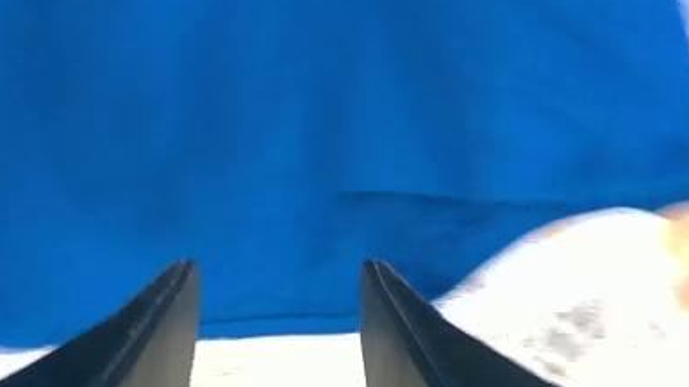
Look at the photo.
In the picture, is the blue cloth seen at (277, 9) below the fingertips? no
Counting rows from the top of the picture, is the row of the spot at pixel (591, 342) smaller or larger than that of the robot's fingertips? larger
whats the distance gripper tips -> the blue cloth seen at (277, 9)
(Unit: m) 0.126
